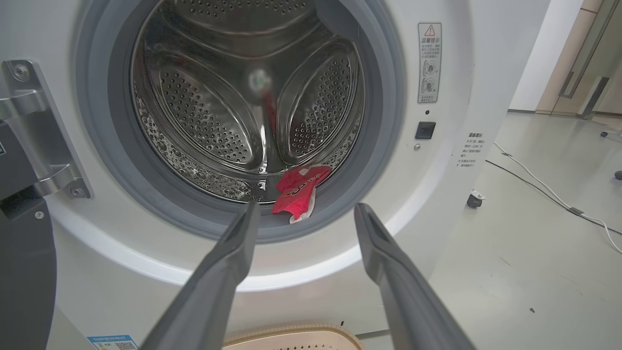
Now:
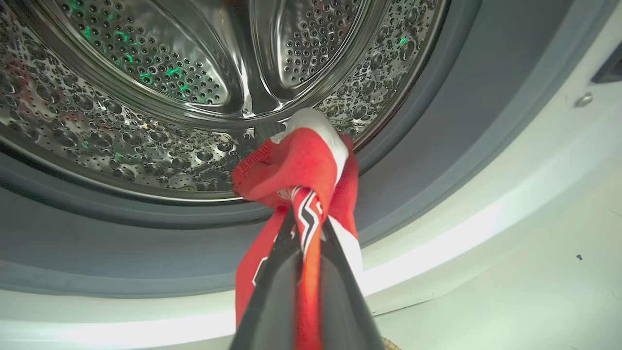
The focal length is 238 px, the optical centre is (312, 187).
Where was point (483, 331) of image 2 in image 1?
out of view
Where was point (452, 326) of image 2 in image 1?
out of view
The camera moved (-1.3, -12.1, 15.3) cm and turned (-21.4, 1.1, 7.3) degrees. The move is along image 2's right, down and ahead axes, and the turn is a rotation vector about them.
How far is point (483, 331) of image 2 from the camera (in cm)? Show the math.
Same point in image 1: out of view, so can't triangulate
Depth ~ 45.4 cm
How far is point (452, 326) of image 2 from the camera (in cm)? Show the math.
Same point in image 1: out of view, so can't triangulate
Depth ~ 45.5 cm
